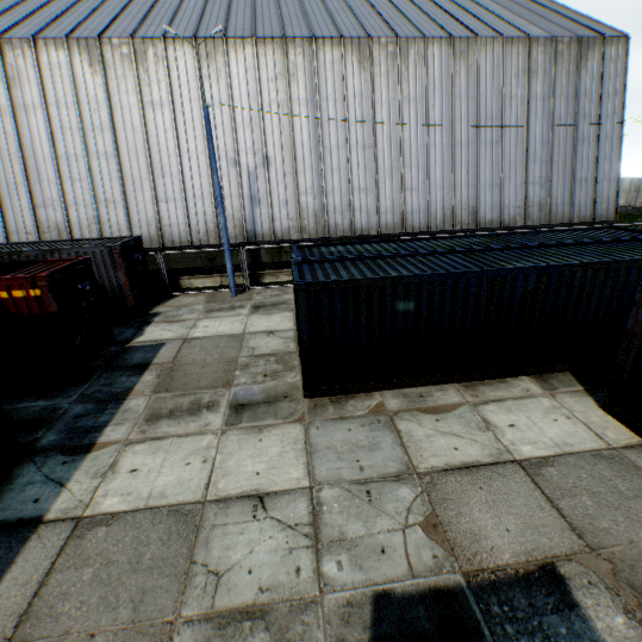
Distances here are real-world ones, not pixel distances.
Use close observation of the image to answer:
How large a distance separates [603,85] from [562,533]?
2577 centimetres

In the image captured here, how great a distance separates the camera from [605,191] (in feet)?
72.7

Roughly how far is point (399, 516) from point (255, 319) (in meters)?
10.6

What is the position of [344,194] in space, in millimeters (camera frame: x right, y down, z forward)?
(1323, -6755, 21020)

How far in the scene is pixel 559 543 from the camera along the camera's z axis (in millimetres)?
5390

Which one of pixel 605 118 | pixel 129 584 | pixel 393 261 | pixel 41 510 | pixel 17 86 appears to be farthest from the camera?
pixel 605 118

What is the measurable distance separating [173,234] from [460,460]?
18415mm

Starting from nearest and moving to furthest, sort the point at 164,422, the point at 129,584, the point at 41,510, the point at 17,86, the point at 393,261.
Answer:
1. the point at 129,584
2. the point at 41,510
3. the point at 164,422
4. the point at 393,261
5. the point at 17,86

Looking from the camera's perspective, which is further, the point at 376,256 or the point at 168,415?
the point at 376,256

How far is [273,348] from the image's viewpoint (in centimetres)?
1266

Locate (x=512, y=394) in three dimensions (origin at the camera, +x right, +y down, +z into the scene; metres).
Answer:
(4.79, 1.86, 9.21)

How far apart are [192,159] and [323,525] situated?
19409 mm

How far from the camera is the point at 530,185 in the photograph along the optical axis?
21.8 metres

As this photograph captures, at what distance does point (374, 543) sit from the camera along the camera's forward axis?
5623 mm

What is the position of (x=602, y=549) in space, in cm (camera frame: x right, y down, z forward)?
(414, 338, 525)

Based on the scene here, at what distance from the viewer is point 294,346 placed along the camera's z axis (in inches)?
502

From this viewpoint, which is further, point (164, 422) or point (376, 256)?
point (376, 256)

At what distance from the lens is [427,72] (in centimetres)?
2060

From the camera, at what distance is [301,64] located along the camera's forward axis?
65.9 feet

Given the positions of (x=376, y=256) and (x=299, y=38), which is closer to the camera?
(x=376, y=256)

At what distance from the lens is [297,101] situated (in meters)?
20.3

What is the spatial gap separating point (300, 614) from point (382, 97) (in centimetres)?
2241

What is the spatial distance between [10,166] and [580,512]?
2589 centimetres
